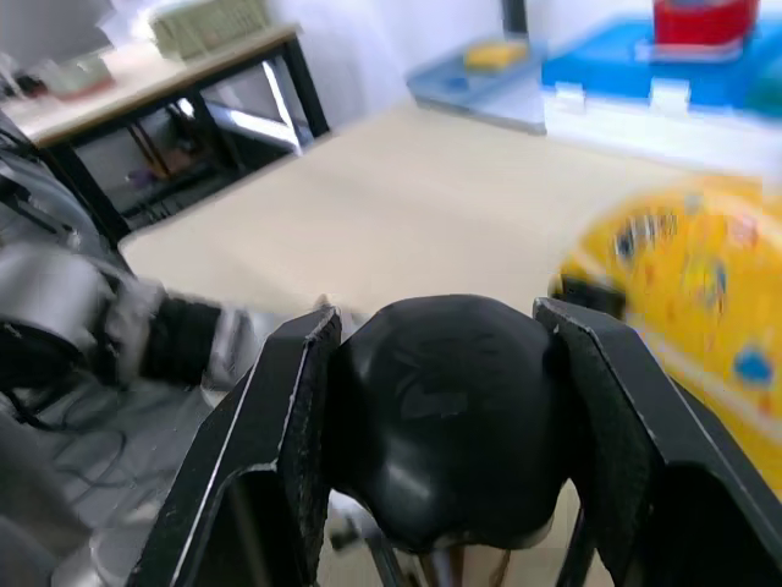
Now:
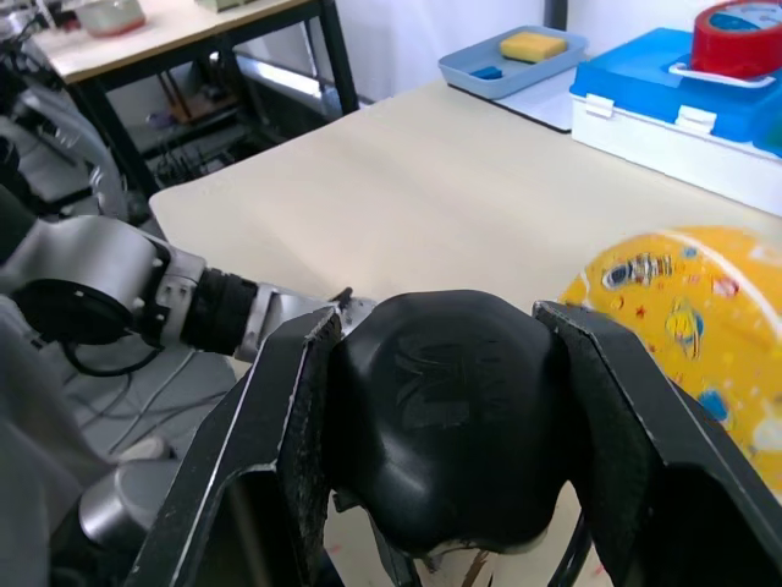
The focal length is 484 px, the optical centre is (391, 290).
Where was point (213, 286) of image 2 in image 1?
[172, 313]
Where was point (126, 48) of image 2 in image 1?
[94, 106]
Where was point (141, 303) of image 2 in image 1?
[91, 339]
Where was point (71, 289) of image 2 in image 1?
[7, 330]
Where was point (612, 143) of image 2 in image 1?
[588, 133]
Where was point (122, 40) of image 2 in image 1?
[90, 101]
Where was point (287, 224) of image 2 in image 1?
[264, 253]
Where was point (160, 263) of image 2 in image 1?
[109, 291]
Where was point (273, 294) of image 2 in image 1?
[241, 314]
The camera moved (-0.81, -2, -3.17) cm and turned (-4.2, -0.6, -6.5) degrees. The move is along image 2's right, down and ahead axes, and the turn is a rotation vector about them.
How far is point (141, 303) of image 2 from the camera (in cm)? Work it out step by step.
In image 1: (91, 339)
Lens distortion: small
Without the rotation = (91, 339) rotated by (4.2, 0.6, 6.5) degrees = (97, 270)
Parallax in x = 97 - 141 = -44 px
Pixels from centre = 97 - 391 = -294 px
Depth = (focal length * move right - pixels from centre * move ahead) / parallax = (484 * (-0.81) - (-294) * (-3.17)) / (-44) = (-392.04 - 931.98) / (-44) = -1324.02 / (-44) = 30.1 cm
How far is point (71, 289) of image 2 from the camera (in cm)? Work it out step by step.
In image 1: (7, 330)
Lens distortion: small
Without the rotation = (7, 330) rotated by (4.2, 0.6, 6.5) degrees = (15, 251)
Parallax in x = 15 - 71 = -56 px
Pixels from centre = 15 - 391 = -376 px
Depth = (focal length * move right - pixels from centre * move ahead) / parallax = (484 * (-0.81) - (-376) * (-3.17)) / (-56) = (-392.04 - 1191.92) / (-56) = -1583.96 / (-56) = 28.3 cm
